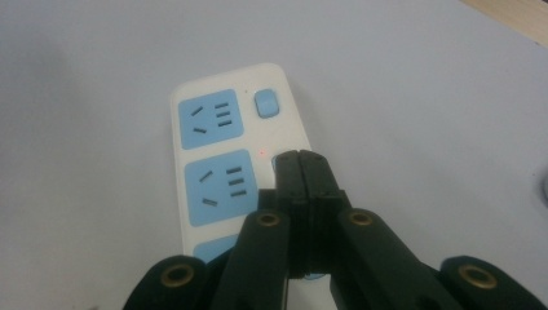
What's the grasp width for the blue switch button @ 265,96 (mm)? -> ~12 mm
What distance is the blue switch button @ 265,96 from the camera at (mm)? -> ~160 mm
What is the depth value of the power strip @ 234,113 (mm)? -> ~157 mm
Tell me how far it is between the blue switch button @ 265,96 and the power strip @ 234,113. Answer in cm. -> ~2.0 cm
